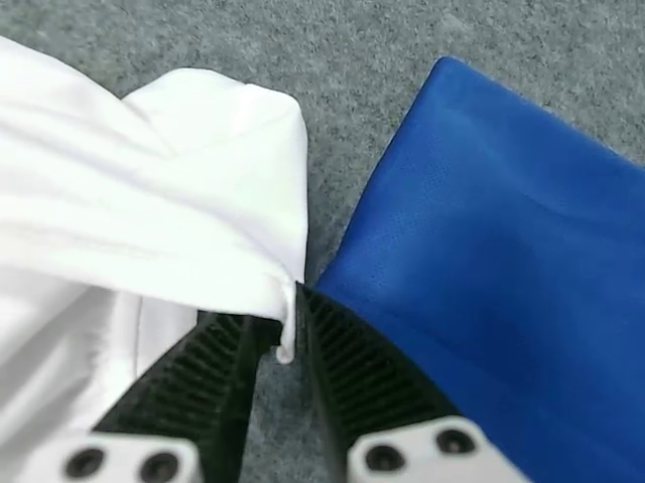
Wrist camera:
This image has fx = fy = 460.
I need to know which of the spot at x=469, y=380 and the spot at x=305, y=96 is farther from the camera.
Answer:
spot at x=305, y=96
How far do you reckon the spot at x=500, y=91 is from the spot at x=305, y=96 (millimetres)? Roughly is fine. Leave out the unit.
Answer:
77
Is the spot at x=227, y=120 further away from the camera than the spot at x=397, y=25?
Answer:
no
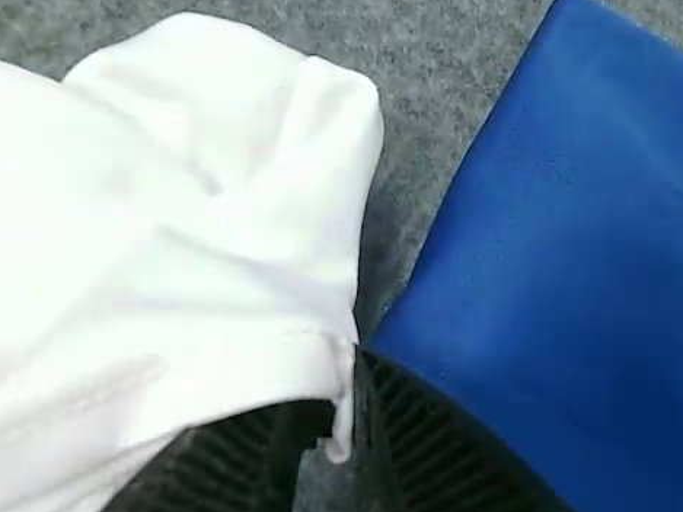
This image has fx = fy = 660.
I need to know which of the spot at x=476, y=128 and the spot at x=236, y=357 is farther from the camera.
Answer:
spot at x=476, y=128
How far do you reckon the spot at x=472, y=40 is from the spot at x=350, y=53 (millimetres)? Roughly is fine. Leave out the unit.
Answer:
37
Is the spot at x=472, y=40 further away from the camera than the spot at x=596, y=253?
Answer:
yes
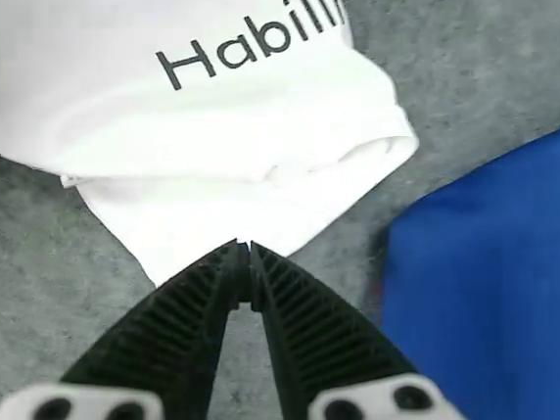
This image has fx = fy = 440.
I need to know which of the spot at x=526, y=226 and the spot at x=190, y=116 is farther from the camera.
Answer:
spot at x=526, y=226
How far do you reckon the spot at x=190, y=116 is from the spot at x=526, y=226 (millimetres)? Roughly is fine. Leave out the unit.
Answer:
163
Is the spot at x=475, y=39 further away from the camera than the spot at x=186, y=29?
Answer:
yes
